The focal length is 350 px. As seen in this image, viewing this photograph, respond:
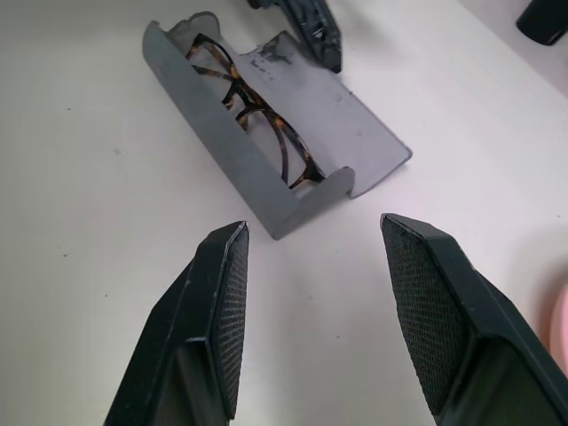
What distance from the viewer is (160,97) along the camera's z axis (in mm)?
240

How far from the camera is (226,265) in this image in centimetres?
7.3

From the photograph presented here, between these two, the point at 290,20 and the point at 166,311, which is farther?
the point at 290,20

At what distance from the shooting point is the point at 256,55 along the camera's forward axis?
0.260 meters

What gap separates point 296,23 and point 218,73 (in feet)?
0.209

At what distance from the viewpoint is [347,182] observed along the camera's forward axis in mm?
210

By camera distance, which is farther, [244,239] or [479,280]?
[244,239]

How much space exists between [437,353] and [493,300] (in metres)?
0.015

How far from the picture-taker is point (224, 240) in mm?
79

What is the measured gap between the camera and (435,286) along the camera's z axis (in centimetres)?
6.8

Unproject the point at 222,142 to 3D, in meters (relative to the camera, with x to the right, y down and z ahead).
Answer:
(-0.034, -0.042, 0.209)

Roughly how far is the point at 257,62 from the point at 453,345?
9.51 inches

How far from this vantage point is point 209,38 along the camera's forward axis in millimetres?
243

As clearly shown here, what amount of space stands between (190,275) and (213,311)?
0.036 feet

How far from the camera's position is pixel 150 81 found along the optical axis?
0.246m

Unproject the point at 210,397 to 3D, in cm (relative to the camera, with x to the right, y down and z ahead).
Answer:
(-1.3, 3.4, 6.4)

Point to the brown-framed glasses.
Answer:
(257, 115)

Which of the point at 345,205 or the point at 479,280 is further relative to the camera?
the point at 345,205
